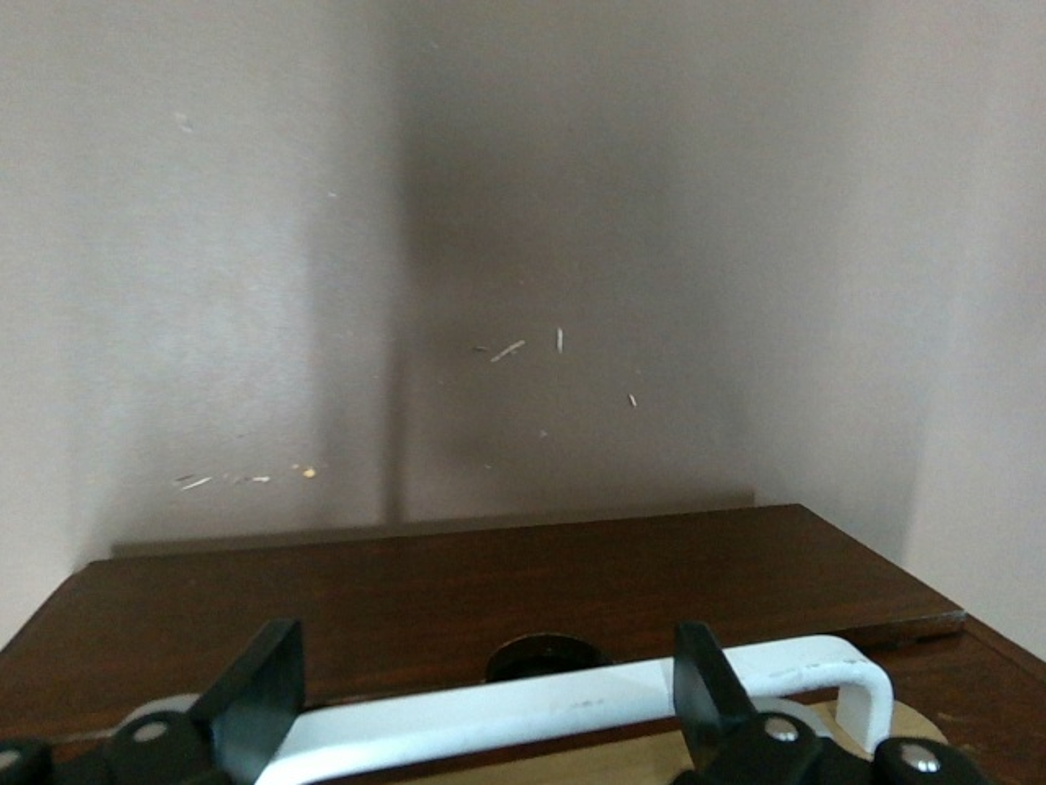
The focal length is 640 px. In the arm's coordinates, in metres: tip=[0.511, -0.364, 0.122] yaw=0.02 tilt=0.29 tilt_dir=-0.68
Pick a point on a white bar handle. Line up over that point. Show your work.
White bar handle: pixel (556, 713)
Spot straight below the gripper: (488, 639)
Gap right in the image ≈ 0.011 m
Gap up in the image ≈ -0.002 m
Image right, in the arm's axes = (cos(yaw), sin(yaw)) = (cos(0.02), sin(0.02)) = (1.000, 0.020)
Image up, in the arm's axes = (-sin(yaw), cos(yaw)) = (-0.020, 1.000)
Move = gap right × image right + gap up × image up = 0.011 × (1.000, 0.020) + (-0.002) × (-0.020, 1.000) = (0.011, -0.002) m
Goal = tip + move = (0.511, -0.364) + (0.011, -0.002) = (0.522, -0.366) m
Distance to move = √(0.011² + (-0.002)²) = 0.011 m
Lined up to begin with (within 0.02 m)? 0.011 < 0.02, so yes
